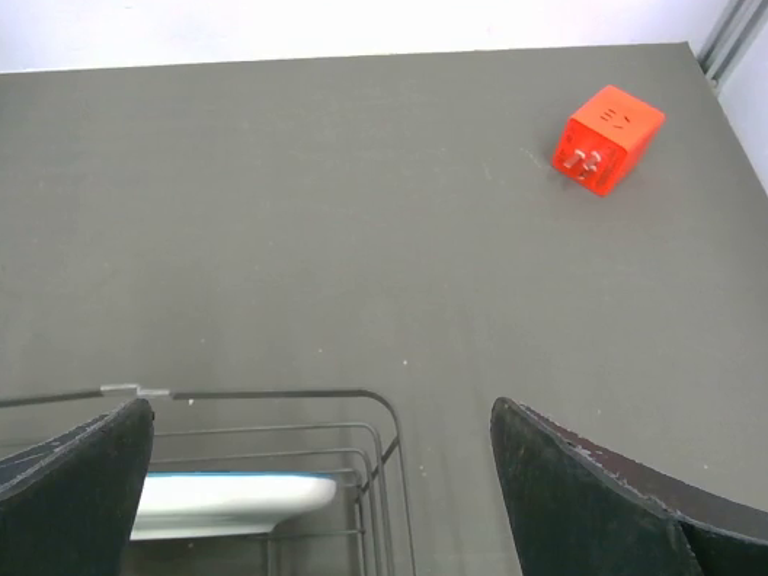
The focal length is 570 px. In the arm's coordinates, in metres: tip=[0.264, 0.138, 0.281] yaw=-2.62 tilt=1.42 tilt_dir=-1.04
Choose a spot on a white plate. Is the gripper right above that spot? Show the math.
White plate: at (200, 504)
Going straight down, the gripper lands at: (345, 573)
Offset right in the image ≈ -0.051 m
Offset up in the image ≈ -0.003 m
Image right, in the arm's axes = (cos(yaw), sin(yaw)) = (cos(-2.62), sin(-2.62)) = (-0.867, -0.498)
Image up, in the arm's axes = (-sin(yaw), cos(yaw)) = (0.498, -0.867)
Move = offset right × image right + offset up × image up = -0.051 × (-0.867, -0.498) + (-0.003) × (0.498, -0.867) = (0.043, 0.028) m
Target = tip + move = (0.264, 0.138) + (0.043, 0.028) = (0.307, 0.166) m
Length of the move = √(0.043² + 0.028²) = 0.051 m
Lined up (within 0.02 m)? 0.051 ≥ 0.02, so no
